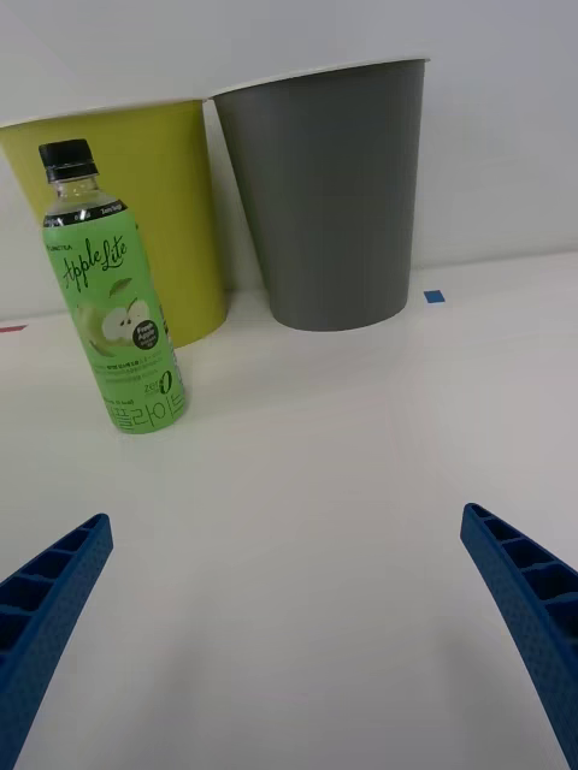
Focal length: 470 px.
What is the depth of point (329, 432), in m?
0.34
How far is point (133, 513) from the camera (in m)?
0.30
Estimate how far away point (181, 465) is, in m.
0.33
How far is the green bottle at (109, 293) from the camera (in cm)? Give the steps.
Actual span: about 20.5 cm
Edges: (59, 142), (155, 429)
Apparent span = sqrt((155 - 59)^2 + (429 - 142)^2) = 303 px
Distance = focal length * actual span / apparent span = 470 * 20.5 / 303 = 31.8 cm
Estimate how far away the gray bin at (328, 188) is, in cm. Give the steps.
Actual span: about 22.7 cm
Edges: (318, 72), (366, 324)
Apparent span = sqrt((366 - 318)^2 + (324 - 72)^2) = 257 px
Distance = focal length * actual span / apparent span = 470 * 22.7 / 257 = 41.5 cm
